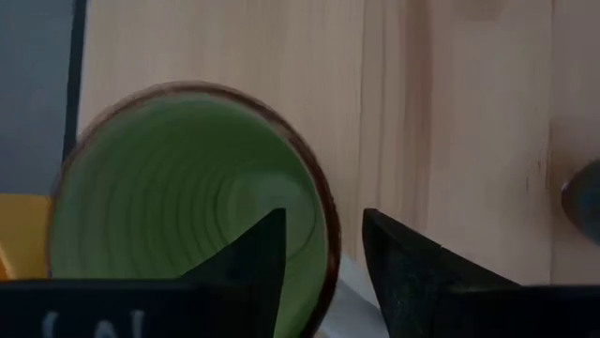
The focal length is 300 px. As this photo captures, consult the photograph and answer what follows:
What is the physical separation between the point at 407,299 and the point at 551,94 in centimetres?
33.3

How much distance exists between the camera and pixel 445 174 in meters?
0.309

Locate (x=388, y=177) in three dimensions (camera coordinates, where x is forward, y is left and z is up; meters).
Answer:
(0.318, -0.091, -0.006)

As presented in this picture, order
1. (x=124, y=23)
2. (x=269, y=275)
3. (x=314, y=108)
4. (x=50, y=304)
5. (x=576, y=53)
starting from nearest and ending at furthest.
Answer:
(x=50, y=304)
(x=269, y=275)
(x=314, y=108)
(x=124, y=23)
(x=576, y=53)

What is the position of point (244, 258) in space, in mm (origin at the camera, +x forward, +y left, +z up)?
(69, 13, -20)

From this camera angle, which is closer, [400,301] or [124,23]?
[400,301]

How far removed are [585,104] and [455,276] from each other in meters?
0.347

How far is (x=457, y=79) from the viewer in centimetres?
31.2

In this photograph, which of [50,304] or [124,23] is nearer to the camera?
[50,304]

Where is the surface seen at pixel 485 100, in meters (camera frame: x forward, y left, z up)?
(0.307, -0.186, 0.072)

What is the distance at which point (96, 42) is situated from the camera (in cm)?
21.2

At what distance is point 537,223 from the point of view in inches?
11.53

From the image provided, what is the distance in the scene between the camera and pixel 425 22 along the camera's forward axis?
0.320 meters

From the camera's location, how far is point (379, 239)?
0.292 feet

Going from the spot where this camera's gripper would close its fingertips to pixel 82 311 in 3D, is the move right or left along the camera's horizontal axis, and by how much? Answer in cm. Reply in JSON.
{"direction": "left", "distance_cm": 3.5}

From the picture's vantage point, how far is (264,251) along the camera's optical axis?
2.92 inches

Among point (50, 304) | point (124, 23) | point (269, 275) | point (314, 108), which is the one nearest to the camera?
point (50, 304)

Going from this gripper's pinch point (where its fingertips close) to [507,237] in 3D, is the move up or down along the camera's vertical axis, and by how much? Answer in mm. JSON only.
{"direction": "down", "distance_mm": 45}

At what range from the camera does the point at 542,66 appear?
299 millimetres

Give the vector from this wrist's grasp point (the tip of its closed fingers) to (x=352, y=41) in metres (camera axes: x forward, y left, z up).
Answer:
(0.074, -0.020, 0.098)

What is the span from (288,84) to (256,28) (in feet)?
0.142

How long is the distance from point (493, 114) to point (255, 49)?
0.822 feet

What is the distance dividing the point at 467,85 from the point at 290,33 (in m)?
0.215

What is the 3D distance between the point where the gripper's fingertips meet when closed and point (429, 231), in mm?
237

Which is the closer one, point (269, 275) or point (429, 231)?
point (269, 275)

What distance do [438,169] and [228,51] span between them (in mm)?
233

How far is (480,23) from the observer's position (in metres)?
0.311
